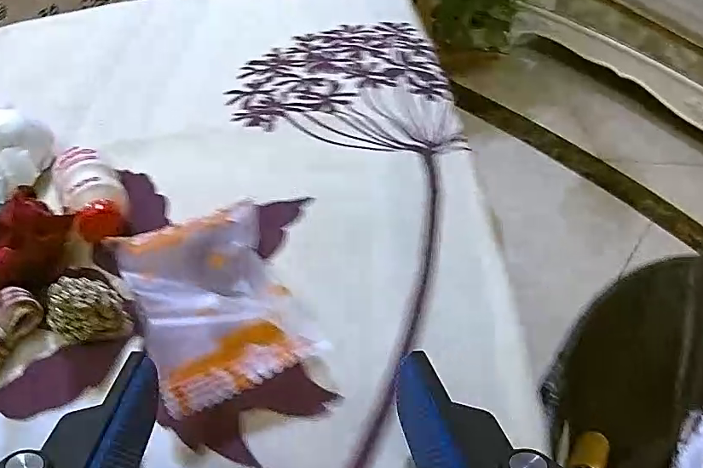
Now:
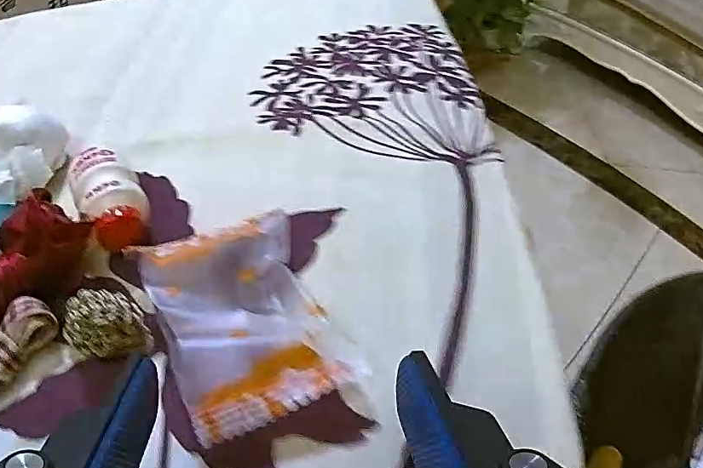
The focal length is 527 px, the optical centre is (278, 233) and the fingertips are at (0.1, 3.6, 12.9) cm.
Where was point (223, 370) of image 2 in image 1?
[192, 347]
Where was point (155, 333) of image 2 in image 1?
[133, 318]
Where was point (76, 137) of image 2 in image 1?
[61, 139]
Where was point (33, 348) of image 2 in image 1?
[19, 334]
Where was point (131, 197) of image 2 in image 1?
[111, 192]
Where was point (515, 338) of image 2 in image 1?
[479, 317]
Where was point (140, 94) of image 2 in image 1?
[122, 96]
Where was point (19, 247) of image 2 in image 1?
[6, 241]
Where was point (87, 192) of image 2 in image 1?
[69, 188]
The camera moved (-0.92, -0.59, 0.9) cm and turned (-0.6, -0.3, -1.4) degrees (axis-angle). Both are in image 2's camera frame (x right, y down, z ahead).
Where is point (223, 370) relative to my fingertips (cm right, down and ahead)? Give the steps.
In image 1: (192, 347)
Lens distortion: small
Corrected for the turn = (192, 347) rotated by (0.6, 0.3, 1.4) degrees = (192, 339)
Shift in x = 192 - 223 = -31 px
Pixels from centre = 192 - 278 = -86 px
Depth = (focal length · move right - pixels from centre · move ahead) / shift = (527 · (-0.92) - (-86) · 0.9) / (-31) = (-484.84 - (-77.4)) / (-31) = -407.44 / (-31) = 13.1 cm
Right of the camera = (x - centre x) · depth / focal length = (223 - 278) · 13.1 / 527 = -1.4 cm
Down from the camera = (y - centre y) · depth / focal length = (370 - 233) · 13.1 / 527 = 3.4 cm
From the fingertips = (right, down, depth) - fingertips = (-1.4, 3.4, 13.1) - (0.1, 3.6, 12.9) = (-1.5, -0.2, 0.2) cm
Would the fingertips close on that exact spot? yes
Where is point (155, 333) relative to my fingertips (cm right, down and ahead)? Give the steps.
In image 1: (133, 318)
Lens distortion: small
Corrected for the turn = (133, 318) rotated by (0.6, 0.3, 1.4) degrees = (134, 309)
Shift in y = 309 - 333 = -24 px
Pixels from centre = 309 - 233 = 76 px
Depth = (focal length · move down - pixels from centre · move ahead) / shift = (527 · (-0.59) - 76 · 0.9) / (-24) = (-310.93 - 68.4) / (-24) = -379.33 / (-24) = 15.8 cm
Right of the camera ≈ -3.8 cm
Down from the camera ≈ 3.1 cm
From the fingertips = (right, down, depth) - fingertips = (-3.8, 3.1, 15.8) - (0.1, 3.6, 12.9) = (-3.9, -0.5, 2.9) cm
Would the fingertips close on that exact spot? no
